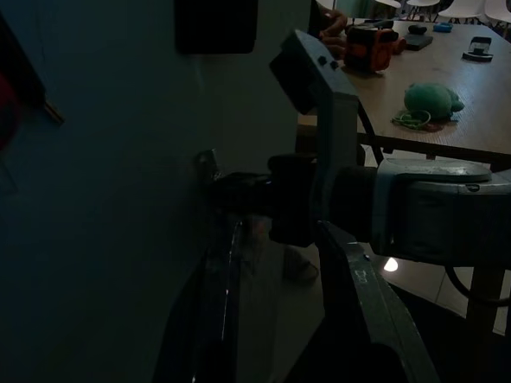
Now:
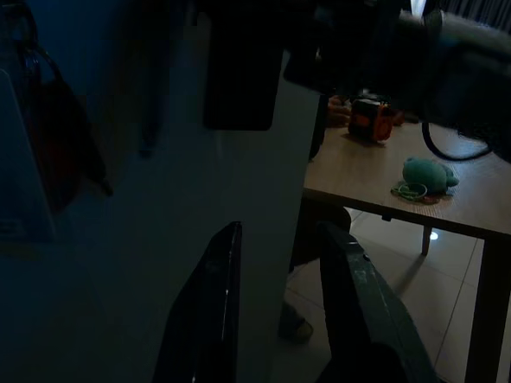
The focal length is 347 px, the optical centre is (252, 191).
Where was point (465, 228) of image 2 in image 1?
[471, 153]
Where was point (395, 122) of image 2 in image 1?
[395, 48]
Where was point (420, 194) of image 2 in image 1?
[423, 122]
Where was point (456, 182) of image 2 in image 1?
[461, 107]
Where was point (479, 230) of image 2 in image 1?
[486, 153]
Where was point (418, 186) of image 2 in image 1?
[420, 113]
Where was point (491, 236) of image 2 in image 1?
[499, 158]
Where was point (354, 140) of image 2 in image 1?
[350, 72]
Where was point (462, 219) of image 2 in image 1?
[468, 143]
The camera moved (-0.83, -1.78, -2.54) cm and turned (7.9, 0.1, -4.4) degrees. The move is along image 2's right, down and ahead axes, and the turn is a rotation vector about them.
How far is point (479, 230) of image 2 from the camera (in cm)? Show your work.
Match in image 1: (486, 153)
Lens distortion: small
Without the rotation = (486, 153) rotated by (-7.9, -0.1, 4.4) degrees = (485, 219)
Shift in y = 219 - 230 = -11 px
Pixels from centre = 219 - 191 = 28 px
Depth = (focal length * move down - pixels from centre * move ahead) / shift = (347 * (-1.78) - 28 * (-2.54)) / (-11) = (-617.66 - (-71.12)) / (-11) = -546.54 / (-11) = 49.7 cm
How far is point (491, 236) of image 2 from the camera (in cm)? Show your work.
Match in image 1: (499, 158)
Lens distortion: small
Without the rotation = (499, 158) rotated by (-7.9, -0.1, 4.4) degrees = (498, 225)
Shift in y = 225 - 236 = -11 px
Pixels from centre = 225 - 191 = 34 px
Depth = (focal length * move down - pixels from centre * move ahead) / shift = (347 * (-1.78) - 34 * (-2.54)) / (-11) = (-617.66 - (-86.36)) / (-11) = -531.3 / (-11) = 48.3 cm
